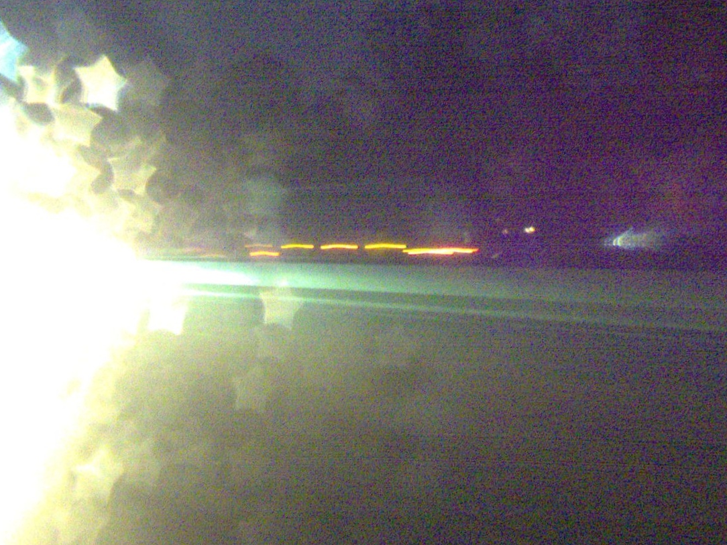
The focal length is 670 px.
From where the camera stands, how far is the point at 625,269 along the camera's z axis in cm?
1191

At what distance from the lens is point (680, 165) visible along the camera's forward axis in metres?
38.5

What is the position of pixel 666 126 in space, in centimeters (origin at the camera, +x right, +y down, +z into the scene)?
(1941, -920, 4455)

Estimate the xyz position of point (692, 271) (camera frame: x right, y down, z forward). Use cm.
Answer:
(523, -2, 1125)

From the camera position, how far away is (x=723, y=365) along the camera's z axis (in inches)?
317

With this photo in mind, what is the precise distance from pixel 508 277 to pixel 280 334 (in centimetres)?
478

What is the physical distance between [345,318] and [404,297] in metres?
2.00

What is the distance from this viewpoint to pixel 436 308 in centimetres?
1384

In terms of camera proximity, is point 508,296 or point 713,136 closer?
point 508,296

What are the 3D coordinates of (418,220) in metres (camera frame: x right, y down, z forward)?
(2.30, -2.16, 28.77)

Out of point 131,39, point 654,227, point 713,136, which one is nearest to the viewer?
point 131,39

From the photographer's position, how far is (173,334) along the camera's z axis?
10887mm

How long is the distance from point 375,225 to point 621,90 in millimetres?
33077

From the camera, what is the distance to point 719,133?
4160cm

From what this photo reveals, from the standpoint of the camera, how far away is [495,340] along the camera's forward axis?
10.0 m

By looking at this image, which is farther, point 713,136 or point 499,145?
point 499,145

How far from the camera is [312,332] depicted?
36.3ft

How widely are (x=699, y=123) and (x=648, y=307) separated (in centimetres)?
3739

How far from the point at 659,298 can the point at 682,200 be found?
30.4 m

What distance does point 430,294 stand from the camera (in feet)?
46.4

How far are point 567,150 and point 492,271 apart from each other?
3701 cm

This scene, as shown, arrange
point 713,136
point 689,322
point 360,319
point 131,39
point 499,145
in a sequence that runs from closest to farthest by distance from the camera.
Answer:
point 131,39, point 689,322, point 360,319, point 713,136, point 499,145

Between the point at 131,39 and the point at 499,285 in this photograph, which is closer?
the point at 131,39
